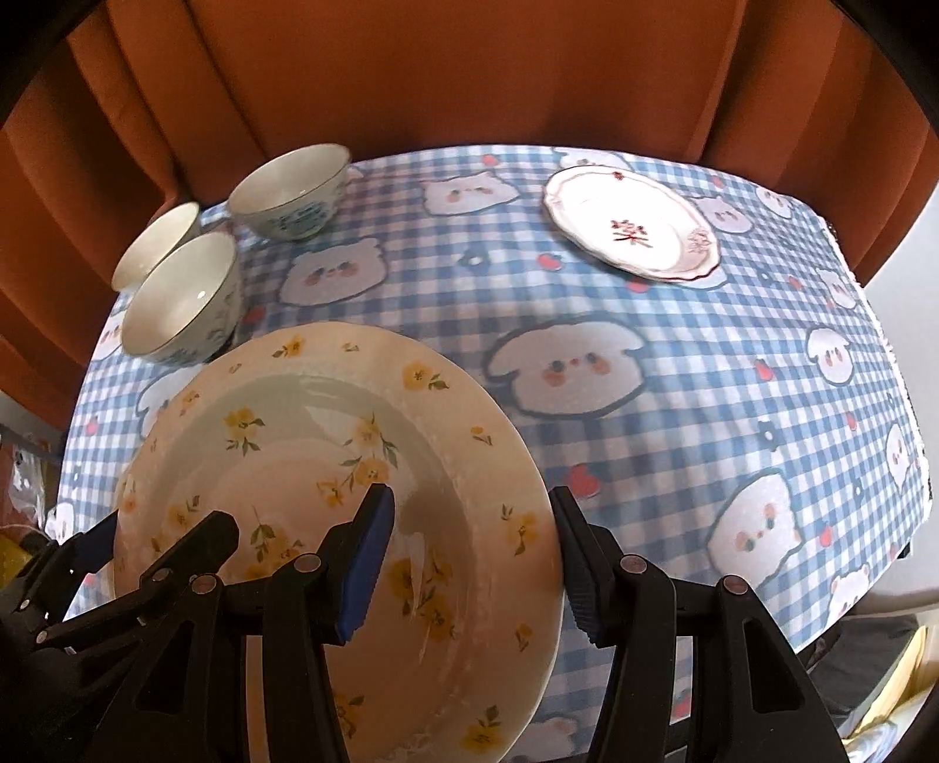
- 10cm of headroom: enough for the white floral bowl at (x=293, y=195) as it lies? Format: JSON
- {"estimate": true}
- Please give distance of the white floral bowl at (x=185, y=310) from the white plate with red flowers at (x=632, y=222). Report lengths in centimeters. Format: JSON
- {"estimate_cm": 43.2}
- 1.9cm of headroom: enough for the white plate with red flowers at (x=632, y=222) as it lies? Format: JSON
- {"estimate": false}
